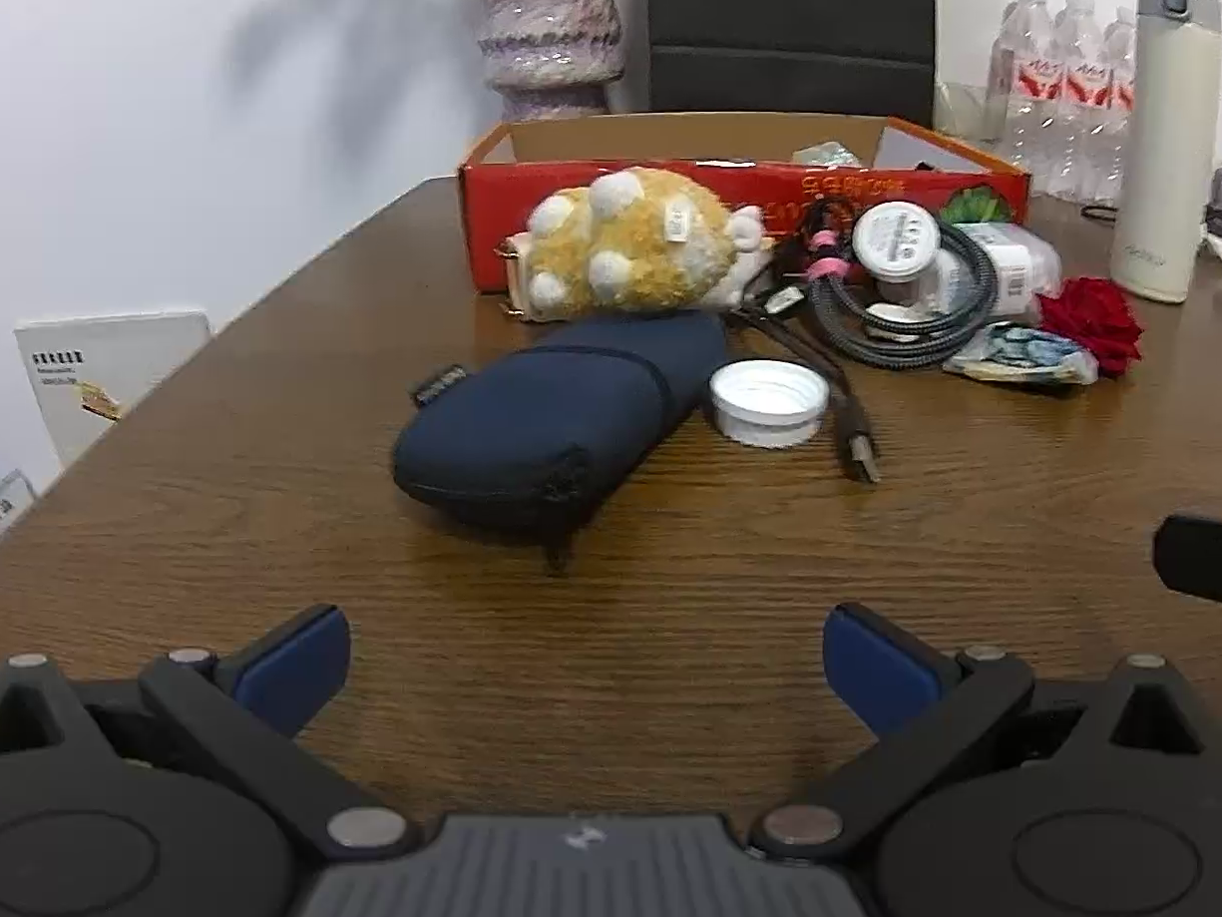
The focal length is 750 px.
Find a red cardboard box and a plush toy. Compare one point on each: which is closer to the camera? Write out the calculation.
Red cardboard box: pixel (498, 193), depth ≈ 35.7 cm
Plush toy: pixel (663, 242), depth ≈ 25.3 cm
Depths: 25.3 < 35.7
Answer: plush toy
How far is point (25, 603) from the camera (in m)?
0.189
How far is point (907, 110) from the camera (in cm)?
55.4
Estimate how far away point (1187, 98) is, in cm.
31.0
